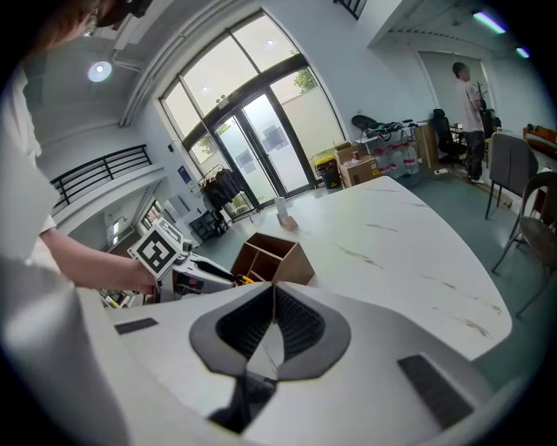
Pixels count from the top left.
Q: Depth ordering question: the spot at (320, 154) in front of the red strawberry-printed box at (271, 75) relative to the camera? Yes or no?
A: I can't see the red strawberry-printed box here.
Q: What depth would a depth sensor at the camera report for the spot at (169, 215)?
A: Approximately 351 centimetres.
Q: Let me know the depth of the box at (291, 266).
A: It's 27 centimetres away.
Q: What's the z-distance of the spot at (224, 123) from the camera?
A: Estimated at 255 centimetres.
